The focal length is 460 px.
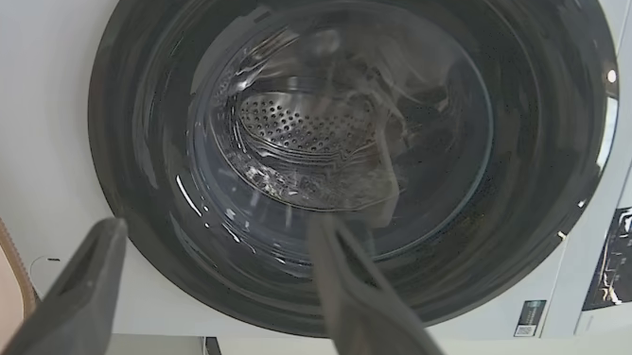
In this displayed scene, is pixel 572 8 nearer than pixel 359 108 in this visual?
Yes

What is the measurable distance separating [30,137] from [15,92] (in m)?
0.06

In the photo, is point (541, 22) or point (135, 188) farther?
point (135, 188)

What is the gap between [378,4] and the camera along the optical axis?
45.2 cm

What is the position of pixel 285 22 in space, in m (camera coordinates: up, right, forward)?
(0.153, -0.031, 0.472)

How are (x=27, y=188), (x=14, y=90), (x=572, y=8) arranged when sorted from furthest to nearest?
(x=27, y=188) > (x=14, y=90) > (x=572, y=8)

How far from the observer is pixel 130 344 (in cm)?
100.8

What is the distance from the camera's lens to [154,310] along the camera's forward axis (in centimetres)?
69.8

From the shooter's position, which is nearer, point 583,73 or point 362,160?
point 583,73

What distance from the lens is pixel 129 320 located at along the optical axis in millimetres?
702

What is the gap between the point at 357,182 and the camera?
59.3 cm

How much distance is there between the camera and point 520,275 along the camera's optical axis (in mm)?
563

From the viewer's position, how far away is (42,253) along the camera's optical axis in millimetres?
634

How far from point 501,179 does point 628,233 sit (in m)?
0.17

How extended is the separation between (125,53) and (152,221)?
0.696 feet

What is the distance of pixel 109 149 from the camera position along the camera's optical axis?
19.43 inches

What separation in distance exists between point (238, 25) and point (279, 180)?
20.9 cm

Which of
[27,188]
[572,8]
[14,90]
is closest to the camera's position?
[572,8]

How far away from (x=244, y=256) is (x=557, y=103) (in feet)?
1.24

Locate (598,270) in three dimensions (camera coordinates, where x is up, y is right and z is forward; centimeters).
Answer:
(-11.0, 32.5, 60.7)

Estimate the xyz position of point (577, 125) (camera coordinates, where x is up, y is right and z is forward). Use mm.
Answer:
(47, 235, 478)

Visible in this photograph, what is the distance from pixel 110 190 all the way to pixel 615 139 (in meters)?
0.53

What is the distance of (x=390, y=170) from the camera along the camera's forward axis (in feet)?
1.87
